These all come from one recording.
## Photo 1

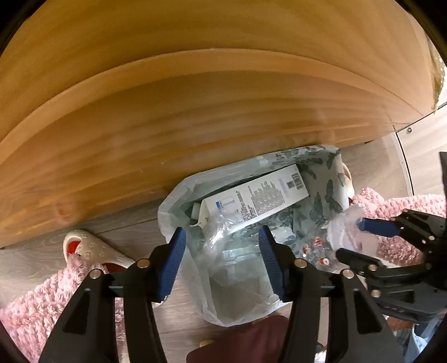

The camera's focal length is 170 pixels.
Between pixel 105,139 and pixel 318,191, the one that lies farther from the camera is pixel 318,191.
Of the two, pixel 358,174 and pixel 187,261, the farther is pixel 358,174.
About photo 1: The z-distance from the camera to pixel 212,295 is 0.200 m.
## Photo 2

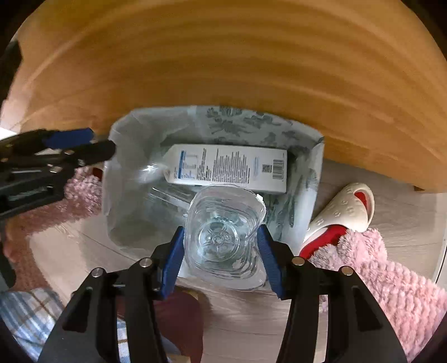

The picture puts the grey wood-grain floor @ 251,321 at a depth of 0.342 m.
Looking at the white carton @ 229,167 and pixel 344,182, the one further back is pixel 344,182.
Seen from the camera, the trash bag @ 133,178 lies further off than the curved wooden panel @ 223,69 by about 0.136 m.
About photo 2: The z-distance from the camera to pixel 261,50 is 0.081 m.
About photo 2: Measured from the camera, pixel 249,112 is 0.154 m away.
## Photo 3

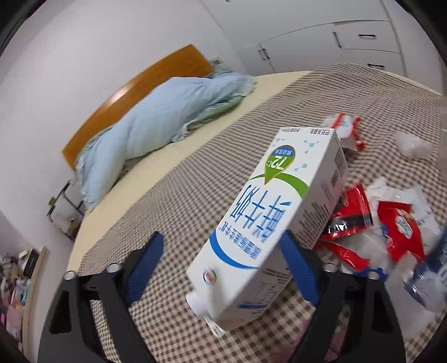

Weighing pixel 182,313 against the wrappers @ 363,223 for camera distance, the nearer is the wrappers @ 363,223.
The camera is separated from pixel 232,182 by 0.395 m.
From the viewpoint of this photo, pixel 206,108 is 0.832 m away.
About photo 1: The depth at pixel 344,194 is 0.222 m.
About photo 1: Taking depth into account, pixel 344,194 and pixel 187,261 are 0.248 m apart.
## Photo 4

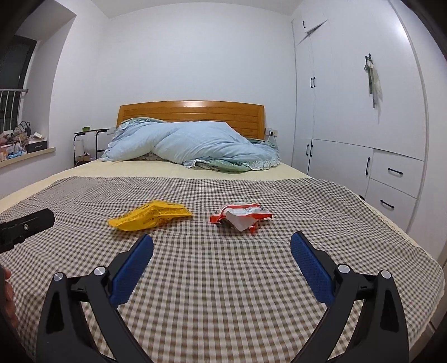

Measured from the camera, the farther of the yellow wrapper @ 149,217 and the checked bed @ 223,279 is the yellow wrapper.
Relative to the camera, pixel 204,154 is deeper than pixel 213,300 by 0.842 m.
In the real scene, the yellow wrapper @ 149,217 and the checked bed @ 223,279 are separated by 0.218 m, point to point.
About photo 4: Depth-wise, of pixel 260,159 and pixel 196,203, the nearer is pixel 196,203.
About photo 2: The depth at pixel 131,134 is 0.212 m.
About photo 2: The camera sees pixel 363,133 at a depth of 0.141 m.
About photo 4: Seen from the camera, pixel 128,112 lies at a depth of 1.720 m.
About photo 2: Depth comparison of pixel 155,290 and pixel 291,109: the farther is pixel 291,109.
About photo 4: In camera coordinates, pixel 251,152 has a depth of 1.066 m.
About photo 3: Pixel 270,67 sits 1.362 m from the camera.
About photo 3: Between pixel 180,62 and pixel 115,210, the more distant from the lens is pixel 180,62.
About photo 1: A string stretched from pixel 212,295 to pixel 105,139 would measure 0.220 m.
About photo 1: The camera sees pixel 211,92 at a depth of 0.068 m.
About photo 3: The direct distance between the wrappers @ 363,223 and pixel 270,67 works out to 1.760 m.
